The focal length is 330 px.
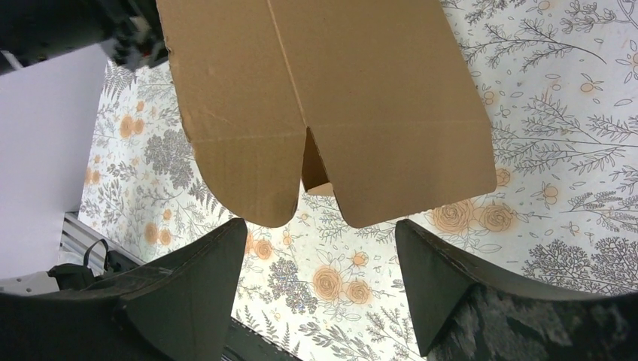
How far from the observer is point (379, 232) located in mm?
374

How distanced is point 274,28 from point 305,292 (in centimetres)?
32.8

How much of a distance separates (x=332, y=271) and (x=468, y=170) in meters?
0.218

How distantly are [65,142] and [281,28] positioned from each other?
734 millimetres

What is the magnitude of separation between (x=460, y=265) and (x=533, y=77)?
30.0 centimetres

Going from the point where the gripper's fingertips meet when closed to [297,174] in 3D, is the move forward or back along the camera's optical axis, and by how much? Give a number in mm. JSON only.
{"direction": "forward", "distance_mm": 25}

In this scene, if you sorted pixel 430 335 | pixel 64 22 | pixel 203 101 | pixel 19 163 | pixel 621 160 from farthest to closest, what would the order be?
1. pixel 19 163
2. pixel 621 160
3. pixel 64 22
4. pixel 203 101
5. pixel 430 335

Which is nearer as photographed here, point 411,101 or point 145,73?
point 411,101

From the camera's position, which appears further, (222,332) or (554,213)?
(554,213)

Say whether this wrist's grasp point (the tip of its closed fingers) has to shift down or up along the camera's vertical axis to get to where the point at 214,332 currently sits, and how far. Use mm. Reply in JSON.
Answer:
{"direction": "down", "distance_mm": 31}

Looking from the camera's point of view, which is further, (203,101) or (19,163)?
(19,163)

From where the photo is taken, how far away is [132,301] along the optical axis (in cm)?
6.2

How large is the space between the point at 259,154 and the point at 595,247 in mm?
303

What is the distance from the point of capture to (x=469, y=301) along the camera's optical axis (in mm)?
76

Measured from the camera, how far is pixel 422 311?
112 mm

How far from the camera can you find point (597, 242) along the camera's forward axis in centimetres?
27.9

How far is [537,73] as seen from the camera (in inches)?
12.07

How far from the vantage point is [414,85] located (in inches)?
9.14

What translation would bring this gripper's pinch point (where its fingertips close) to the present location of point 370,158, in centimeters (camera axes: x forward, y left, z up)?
(4.2, -2.9, 3.4)

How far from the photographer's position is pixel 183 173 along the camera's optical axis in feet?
1.783

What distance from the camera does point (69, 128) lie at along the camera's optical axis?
0.691m

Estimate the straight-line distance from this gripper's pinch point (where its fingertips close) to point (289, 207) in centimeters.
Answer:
3.5

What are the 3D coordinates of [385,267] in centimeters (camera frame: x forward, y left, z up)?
(36.9, -7.2, -9.4)

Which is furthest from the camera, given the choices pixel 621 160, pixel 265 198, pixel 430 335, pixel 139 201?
pixel 139 201

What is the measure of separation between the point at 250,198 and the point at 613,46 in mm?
338

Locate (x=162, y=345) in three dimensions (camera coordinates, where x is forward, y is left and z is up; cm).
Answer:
(7.4, 3.7, -3.7)

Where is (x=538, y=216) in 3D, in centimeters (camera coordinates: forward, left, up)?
(30.1, -20.2, -3.0)
